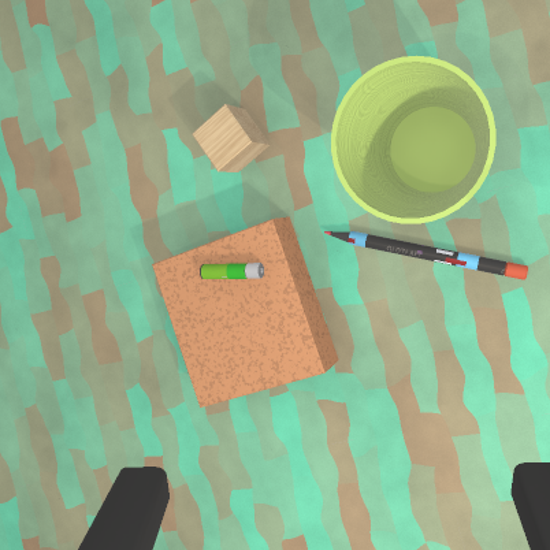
Prompt: Relative to my fingertips, how far to the side is the box at column 246, row 315 in metres? Answer in JSON. Count right as positive.
Response: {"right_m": -0.063}

Prompt: How far across, left or right, is the battery from the jaws in metres? Answer in JSON. Positive means right.
Response: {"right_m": -0.071}

Prompt: How far laterally do the gripper fingers have to travel to be aligned with the cup in metres? Answer in JSON. Positive means right.
Response: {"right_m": 0.051}

